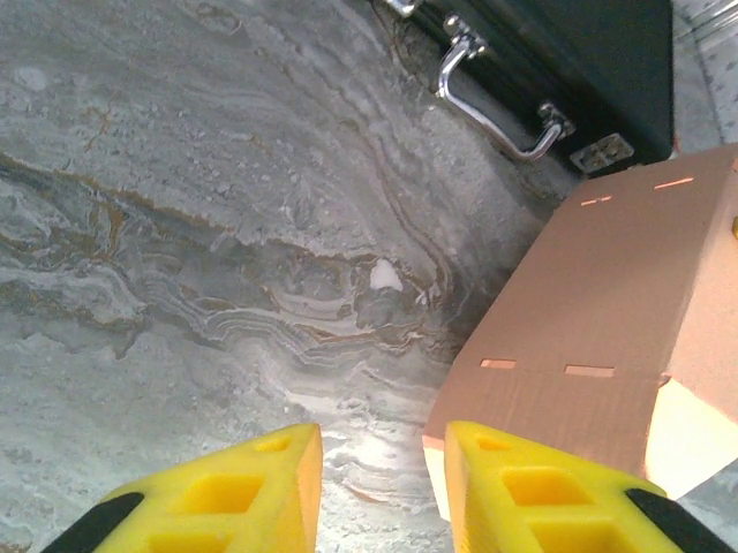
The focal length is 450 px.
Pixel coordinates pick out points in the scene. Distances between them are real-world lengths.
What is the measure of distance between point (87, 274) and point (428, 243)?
0.178m

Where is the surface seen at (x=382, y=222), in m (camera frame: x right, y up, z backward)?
(0.004, 0.031, -0.261)

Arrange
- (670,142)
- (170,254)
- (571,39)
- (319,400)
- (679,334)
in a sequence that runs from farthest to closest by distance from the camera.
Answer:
(670,142) > (571,39) > (319,400) > (170,254) > (679,334)

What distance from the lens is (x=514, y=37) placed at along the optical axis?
289 mm

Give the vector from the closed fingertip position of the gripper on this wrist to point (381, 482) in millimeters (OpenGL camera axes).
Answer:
(2, -67, -132)

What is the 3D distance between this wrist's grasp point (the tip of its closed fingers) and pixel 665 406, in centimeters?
11.7

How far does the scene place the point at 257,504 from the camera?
0.062 metres

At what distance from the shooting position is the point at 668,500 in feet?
0.198

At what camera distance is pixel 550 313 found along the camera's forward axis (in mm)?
224

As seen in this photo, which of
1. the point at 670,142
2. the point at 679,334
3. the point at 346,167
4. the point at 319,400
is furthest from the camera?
the point at 670,142

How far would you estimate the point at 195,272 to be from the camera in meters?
0.198

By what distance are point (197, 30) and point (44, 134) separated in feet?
0.299

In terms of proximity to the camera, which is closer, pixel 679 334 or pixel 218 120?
pixel 679 334

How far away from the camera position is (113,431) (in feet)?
0.553

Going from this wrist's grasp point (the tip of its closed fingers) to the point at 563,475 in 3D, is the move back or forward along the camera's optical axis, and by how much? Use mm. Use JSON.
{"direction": "back", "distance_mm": 24}

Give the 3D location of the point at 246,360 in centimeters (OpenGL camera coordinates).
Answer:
(-5.7, -3.7, -20.1)

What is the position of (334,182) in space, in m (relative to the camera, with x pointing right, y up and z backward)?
(-0.022, 0.052, -0.248)

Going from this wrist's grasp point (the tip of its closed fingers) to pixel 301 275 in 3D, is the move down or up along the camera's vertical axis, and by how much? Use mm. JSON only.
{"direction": "up", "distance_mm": 36}

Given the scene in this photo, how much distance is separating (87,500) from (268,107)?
7.50 inches

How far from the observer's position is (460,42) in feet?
0.953

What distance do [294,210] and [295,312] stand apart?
53mm

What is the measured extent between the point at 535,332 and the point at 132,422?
7.10 inches

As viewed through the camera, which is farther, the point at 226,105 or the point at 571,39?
the point at 571,39

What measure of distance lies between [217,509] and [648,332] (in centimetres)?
17.1

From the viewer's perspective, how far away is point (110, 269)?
179mm

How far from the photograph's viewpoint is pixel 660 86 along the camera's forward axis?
36.3 cm

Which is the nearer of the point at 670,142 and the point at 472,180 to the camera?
the point at 472,180
